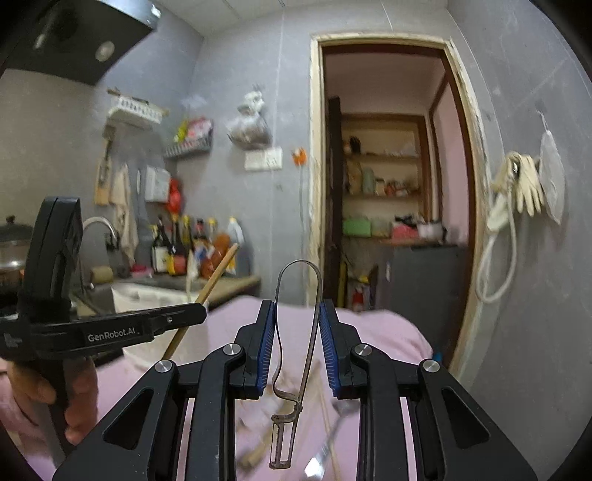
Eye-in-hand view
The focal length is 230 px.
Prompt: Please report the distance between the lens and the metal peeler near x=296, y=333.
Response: 45.4 centimeters

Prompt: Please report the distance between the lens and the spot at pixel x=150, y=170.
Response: 87.8 centimeters

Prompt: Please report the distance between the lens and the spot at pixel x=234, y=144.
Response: 96.0 centimeters

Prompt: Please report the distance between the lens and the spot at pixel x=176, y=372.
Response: 6.7 centimeters

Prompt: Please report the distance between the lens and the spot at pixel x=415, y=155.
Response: 179.6 centimeters

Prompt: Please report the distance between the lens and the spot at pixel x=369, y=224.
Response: 192.2 centimeters

